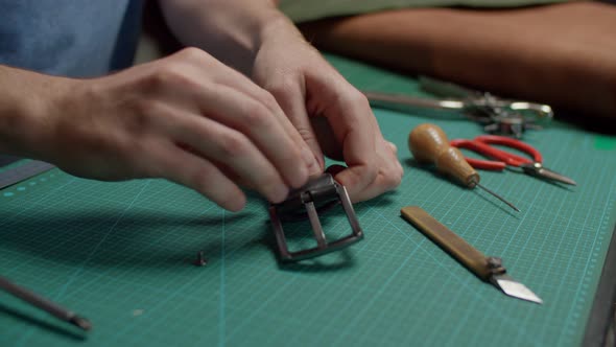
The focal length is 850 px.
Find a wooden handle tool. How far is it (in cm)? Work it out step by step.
Pixel: (468, 254)
Edge pixels: (402, 208), (542, 302)
Size in the image = √((542 - 402)² + (302 - 208)²) = 169 px
True size ≈ 9.5 cm
Distance = focal length × true size / size in the image = 850 × 9.5 / 169 = 47.8 cm
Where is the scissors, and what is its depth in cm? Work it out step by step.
Pixel: (508, 157)
Edge pixels: (452, 140), (576, 184)
Size in the image = √((576 - 452)² + (184 - 140)²) = 132 px
True size ≈ 9.6 cm
Distance = focal length × true size / size in the image = 850 × 9.6 / 132 = 61.8 cm
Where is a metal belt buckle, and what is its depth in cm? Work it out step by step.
Pixel: (308, 209)
Edge pixels: (278, 243), (347, 193)
Size in the image = √((347 - 278)² + (243 - 193)²) = 85 px
True size ≈ 4.8 cm
Distance = focal length × true size / size in the image = 850 × 4.8 / 85 = 48.0 cm
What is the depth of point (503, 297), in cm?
45.0
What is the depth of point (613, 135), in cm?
70.1
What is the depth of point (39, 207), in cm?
52.3
